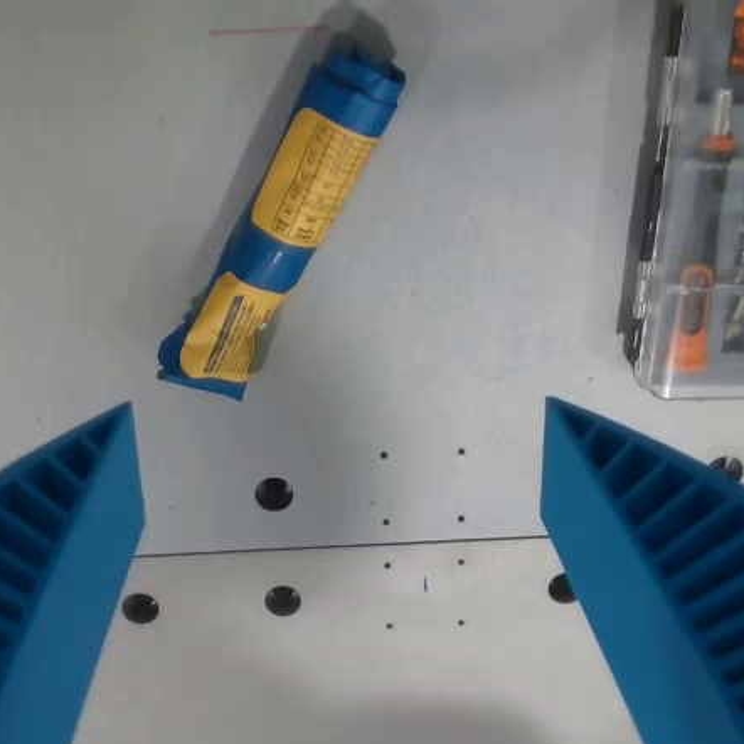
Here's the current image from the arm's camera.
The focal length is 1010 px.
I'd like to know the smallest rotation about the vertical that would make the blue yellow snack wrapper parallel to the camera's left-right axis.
about 62 deg
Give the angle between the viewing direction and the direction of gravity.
about 24 deg
